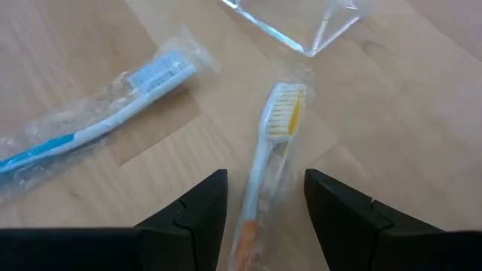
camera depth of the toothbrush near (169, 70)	13 centimetres.
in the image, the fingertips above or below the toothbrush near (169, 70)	Below.
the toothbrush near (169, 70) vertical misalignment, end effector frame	Up 4 centimetres.
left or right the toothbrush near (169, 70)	Left.
